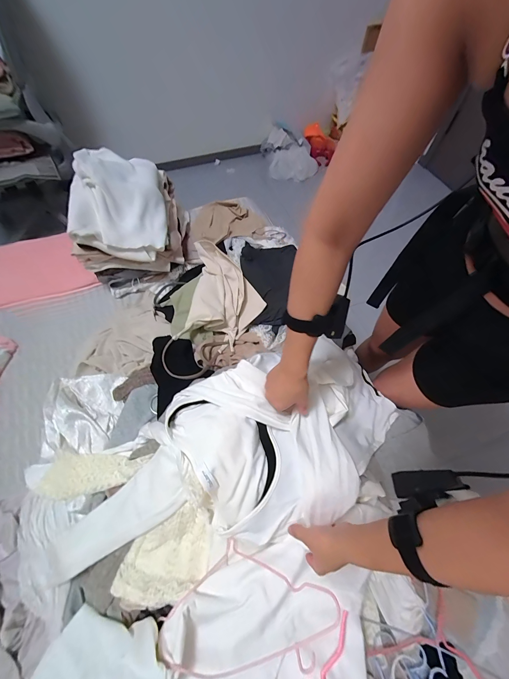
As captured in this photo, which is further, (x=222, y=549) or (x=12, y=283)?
(x=12, y=283)

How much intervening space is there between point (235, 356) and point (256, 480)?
0.29 metres

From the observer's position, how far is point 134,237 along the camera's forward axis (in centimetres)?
74.1

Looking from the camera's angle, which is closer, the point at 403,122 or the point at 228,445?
the point at 403,122

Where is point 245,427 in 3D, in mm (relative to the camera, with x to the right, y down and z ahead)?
(-17, 163, 505)

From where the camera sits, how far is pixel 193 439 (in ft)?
1.63

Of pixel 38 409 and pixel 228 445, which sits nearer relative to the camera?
pixel 228 445

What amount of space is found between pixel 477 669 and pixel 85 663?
69.8cm

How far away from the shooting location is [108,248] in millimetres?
715

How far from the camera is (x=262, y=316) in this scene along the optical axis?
0.72 m

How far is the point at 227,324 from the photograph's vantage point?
2.354 feet

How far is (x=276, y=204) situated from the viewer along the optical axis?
75.01 inches

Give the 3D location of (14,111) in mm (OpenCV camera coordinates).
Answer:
(-872, -827, 996)

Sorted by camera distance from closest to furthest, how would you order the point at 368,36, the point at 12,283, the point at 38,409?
the point at 38,409 < the point at 12,283 < the point at 368,36

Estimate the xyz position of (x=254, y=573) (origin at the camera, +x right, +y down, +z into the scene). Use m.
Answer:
(0.000, 0.418, 0.489)

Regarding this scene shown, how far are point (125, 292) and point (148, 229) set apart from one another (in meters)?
0.21

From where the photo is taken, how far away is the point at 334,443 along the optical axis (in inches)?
20.63

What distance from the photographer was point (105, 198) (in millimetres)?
712

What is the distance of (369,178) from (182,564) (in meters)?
0.66

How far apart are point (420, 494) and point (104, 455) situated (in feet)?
1.91

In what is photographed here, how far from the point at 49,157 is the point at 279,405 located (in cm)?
144.5

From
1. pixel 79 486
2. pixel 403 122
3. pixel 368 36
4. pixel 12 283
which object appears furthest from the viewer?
pixel 368 36

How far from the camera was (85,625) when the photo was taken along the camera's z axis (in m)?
0.48
